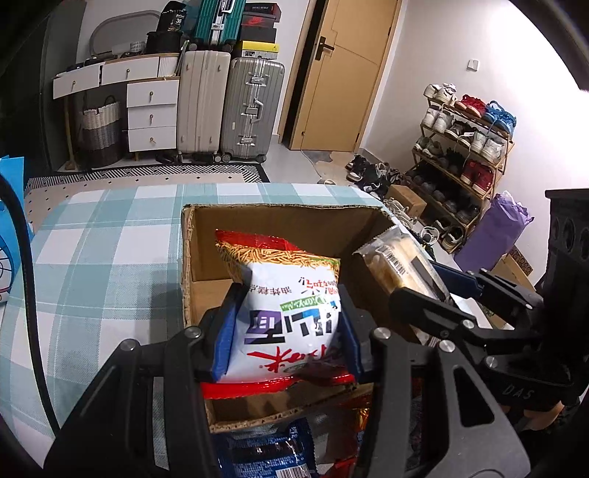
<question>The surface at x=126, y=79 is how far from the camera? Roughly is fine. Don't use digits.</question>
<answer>One hundred eight centimetres</answer>
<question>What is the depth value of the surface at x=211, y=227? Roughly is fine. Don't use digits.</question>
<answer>Twenty-three centimetres</answer>
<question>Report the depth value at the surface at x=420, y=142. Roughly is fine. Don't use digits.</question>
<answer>One hundred sixty-five centimetres</answer>
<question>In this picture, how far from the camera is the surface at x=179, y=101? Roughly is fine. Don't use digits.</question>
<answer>One hundred thirty-eight centimetres</answer>
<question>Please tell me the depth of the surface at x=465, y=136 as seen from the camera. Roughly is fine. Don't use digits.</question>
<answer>One hundred nineteen centimetres</answer>
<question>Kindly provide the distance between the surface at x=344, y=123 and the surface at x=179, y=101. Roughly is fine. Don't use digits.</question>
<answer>One hundred eighty centimetres</answer>
